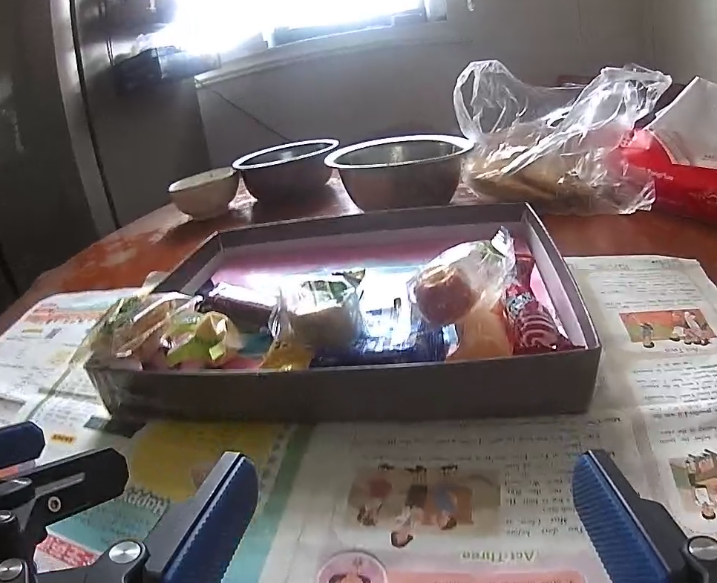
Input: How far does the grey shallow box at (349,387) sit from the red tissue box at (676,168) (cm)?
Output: Just about 44 cm.
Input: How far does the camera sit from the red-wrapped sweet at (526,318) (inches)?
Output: Maybe 9 in.
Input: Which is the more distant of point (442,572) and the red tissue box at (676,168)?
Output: The red tissue box at (676,168) sits farther back.
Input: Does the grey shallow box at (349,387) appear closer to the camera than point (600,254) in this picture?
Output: yes
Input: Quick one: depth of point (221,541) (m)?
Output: It's about 0.09 m away.
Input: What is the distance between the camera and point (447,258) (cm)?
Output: Around 24 cm.
